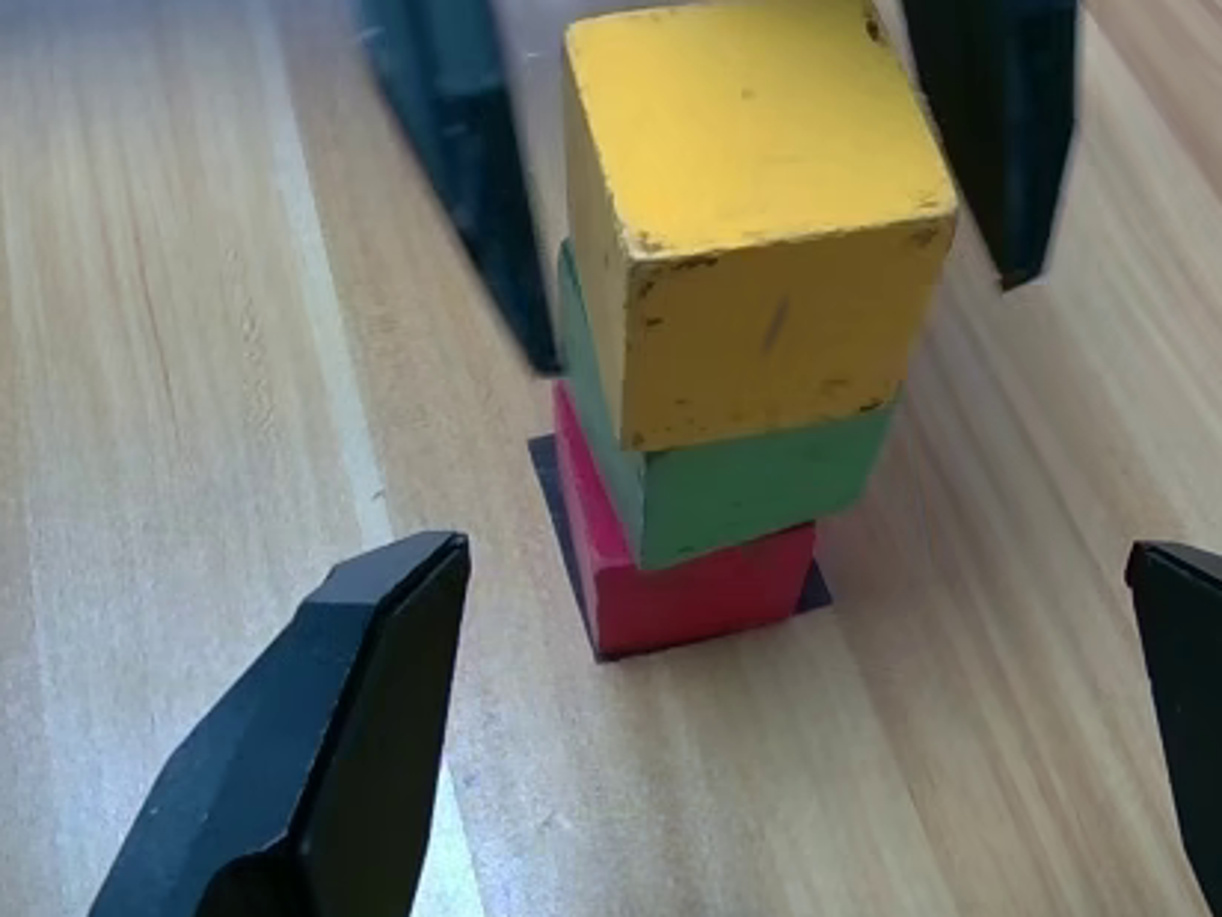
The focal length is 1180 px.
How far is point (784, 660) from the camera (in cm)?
23.0
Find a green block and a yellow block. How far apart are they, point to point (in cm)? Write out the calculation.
Green block: pixel (695, 500), depth: about 17.3 cm
Yellow block: pixel (760, 194), depth: about 13.4 cm
Gap in the image plane: about 3.5 cm
Depth gap = 17.3 - 13.4 = 3.9 cm
Distance = sqrt(gap in the image plane^2 + depth gap^2) = sqrt(3.5^2 + 3.9^2) = 5.2 cm
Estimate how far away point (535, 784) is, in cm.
21.5
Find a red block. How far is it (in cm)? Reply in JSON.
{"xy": [734, 589], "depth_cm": 21.3}
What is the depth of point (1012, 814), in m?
0.22
